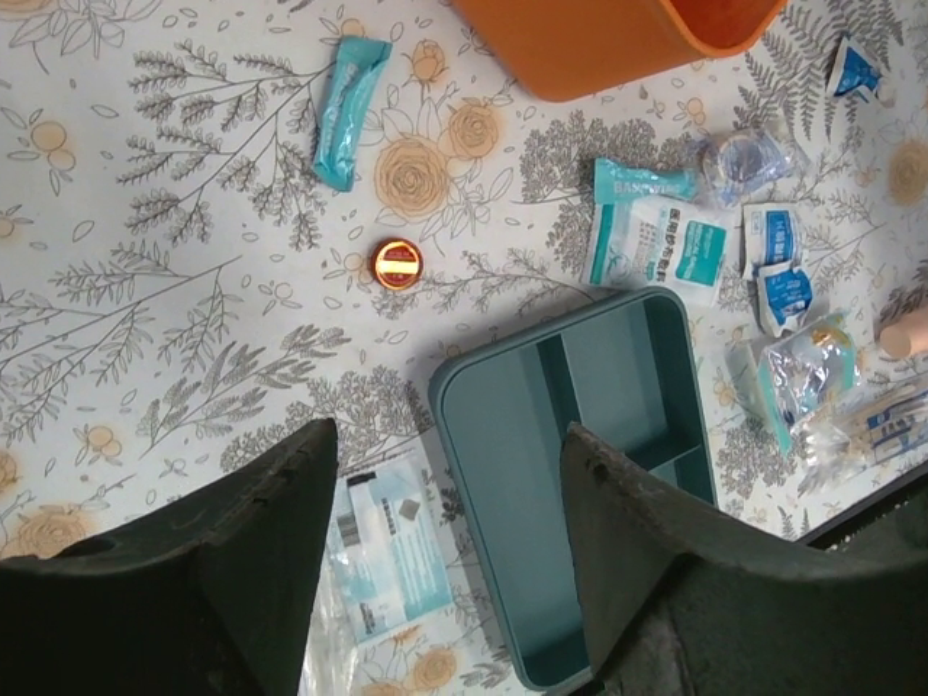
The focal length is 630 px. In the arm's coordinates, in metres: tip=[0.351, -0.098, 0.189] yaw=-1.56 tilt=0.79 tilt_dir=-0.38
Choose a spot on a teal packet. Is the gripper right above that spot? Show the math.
Teal packet: at (363, 54)
Where the gripper would land: (323, 340)
Gap right in the picture ~ 0.019 m
Gap up in the picture ~ 0.135 m
Picture right, in the arm's axes = (cos(yaw), sin(yaw)) = (cos(-1.56), sin(-1.56)) = (0.011, -1.000)
Picture up, in the arm's axes = (-sin(yaw), cos(yaw)) = (1.000, 0.011)
Move = gap right * picture right + gap up * picture up = 0.019 * (0.011, -1.000) + 0.135 * (1.000, 0.011) = (0.135, -0.018) m
Target = tip + move = (0.351, -0.098) + (0.135, -0.018) = (0.486, -0.116) m
Length of the move = sqrt(0.135**2 + (-0.018)**2) = 0.136 m
Lined up (within 0.02 m)? 0.136 >= 0.02, so no
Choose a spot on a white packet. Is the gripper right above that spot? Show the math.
White packet: at (657, 245)
Where the gripper would land: (323, 340)
Gap right in the picture ~ 0.197 m
Gap up in the picture ~ 0.050 m
Picture right, in the arm's axes = (cos(yaw), sin(yaw)) = (cos(-1.56), sin(-1.56)) = (0.011, -1.000)
Picture up, in the arm's axes = (-sin(yaw), cos(yaw)) = (1.000, 0.011)
Move = gap right * picture right + gap up * picture up = 0.197 * (0.011, -1.000) + 0.050 * (1.000, 0.011) = (0.052, -0.196) m
Target = tip + move = (0.351, -0.098) + (0.052, -0.196) = (0.403, -0.294) m
Length of the move = sqrt(0.052**2 + (-0.196)**2) = 0.203 m
Lined up (within 0.02 m)? 0.203 >= 0.02, so no
